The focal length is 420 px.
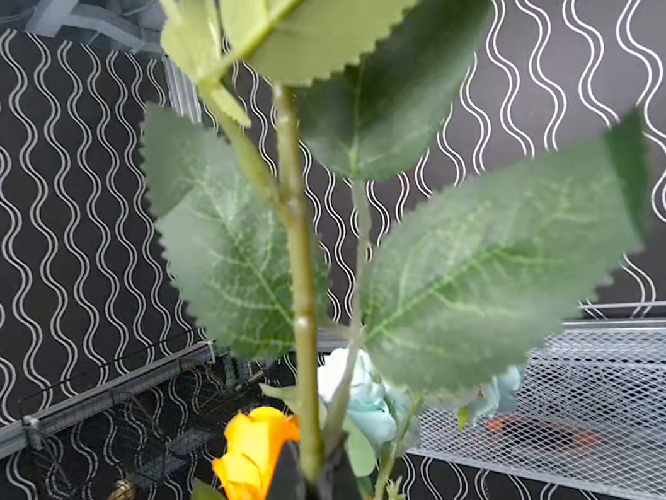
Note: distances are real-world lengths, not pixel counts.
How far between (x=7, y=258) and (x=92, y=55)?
1.175 feet

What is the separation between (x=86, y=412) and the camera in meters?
0.628

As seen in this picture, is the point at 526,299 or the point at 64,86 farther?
the point at 64,86

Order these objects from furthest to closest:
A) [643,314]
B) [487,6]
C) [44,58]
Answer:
[44,58] → [643,314] → [487,6]

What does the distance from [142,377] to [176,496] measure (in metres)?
0.218

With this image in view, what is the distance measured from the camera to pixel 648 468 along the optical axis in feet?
1.154

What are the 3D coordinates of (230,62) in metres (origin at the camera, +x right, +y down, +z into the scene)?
(-0.017, -0.029, 0.069)

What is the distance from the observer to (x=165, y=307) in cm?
77.3

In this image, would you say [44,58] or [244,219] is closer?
[244,219]

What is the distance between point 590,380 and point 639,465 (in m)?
0.074

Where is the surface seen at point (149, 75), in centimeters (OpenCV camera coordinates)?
(-36.3, -32.1, 80.0)

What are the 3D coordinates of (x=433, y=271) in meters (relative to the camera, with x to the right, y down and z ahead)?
(0.019, 0.003, 0.081)

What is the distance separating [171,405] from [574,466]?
630mm

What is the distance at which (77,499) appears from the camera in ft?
2.077

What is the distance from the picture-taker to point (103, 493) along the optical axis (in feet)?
2.176

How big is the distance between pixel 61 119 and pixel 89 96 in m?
0.068

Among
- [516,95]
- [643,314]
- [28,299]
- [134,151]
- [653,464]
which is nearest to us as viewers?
[653,464]

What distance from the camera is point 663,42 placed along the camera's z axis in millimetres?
401

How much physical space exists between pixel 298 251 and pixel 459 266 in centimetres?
3.0

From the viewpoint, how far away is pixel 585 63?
1.450 feet

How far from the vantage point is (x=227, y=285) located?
8.9 centimetres

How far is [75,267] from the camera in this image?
661 millimetres

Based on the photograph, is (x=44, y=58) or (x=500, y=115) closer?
(x=500, y=115)
